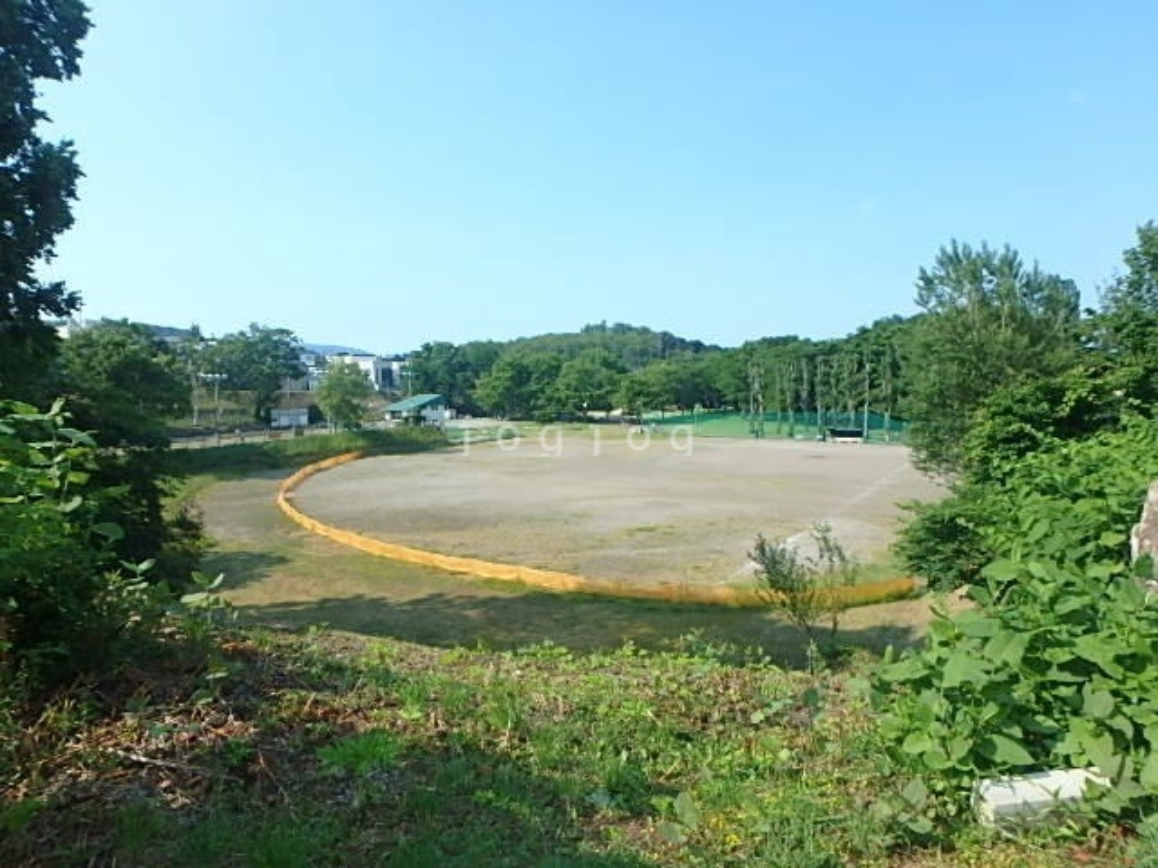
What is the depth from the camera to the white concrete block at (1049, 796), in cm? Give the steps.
Opposite edges: (974, 803), (1110, 784)
True size parallel to the image plane ≈ 40.2 cm
Size in pixels = √((1110 - 974)² + (803 - 784)²) = 137 px
Focal length ≈ 770 px
Depth = focal length × true size / size in pixels = 770 × 40.2 / 137 = 225.9 cm
